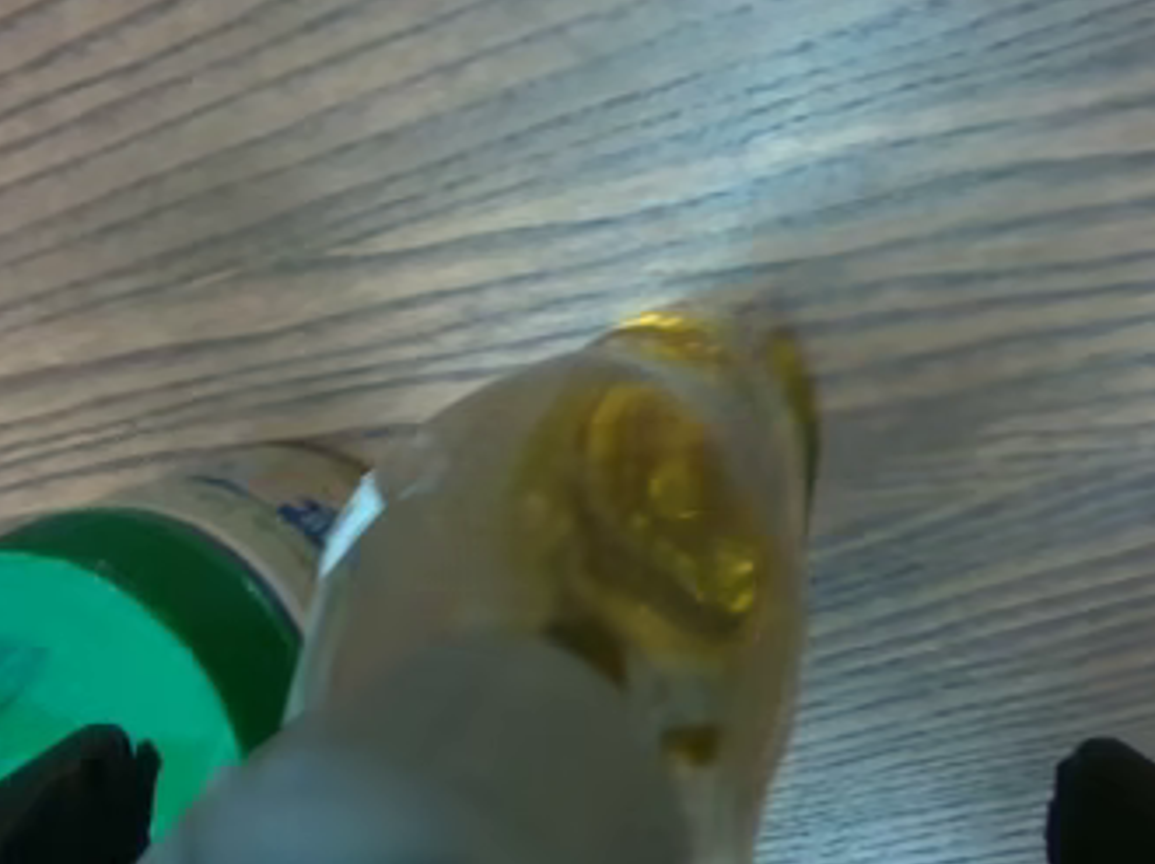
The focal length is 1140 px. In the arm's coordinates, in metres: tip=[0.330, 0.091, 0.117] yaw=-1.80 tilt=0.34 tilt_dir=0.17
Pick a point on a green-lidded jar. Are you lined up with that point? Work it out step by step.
Green-lidded jar: pixel (117, 620)
Going straight down, the gripper lands at: (722, 485)
Error right in the picture ≈ -0.075 m
Error up in the picture ≈ -0.004 m
Picture right, in the arm's axes = (cos(yaw), sin(yaw)) = (cos(-1.80), sin(-1.80)) = (-0.227, -0.974)
Picture up, in the arm's axes = (-sin(yaw), cos(yaw)) = (0.974, -0.227)
Move = error right × picture right + error up × picture up = -0.075 × (-0.227, -0.974) + (-0.004) × (0.974, -0.227) = (0.013, 0.074) m
New position = tip + move = (0.330, 0.091) + (0.013, 0.074) = (0.343, 0.165) m
Distance to move = √(0.013² + 0.074²) = 0.075 m
Lined up (within 0.02 m)? 0.075 ≥ 0.02, so no
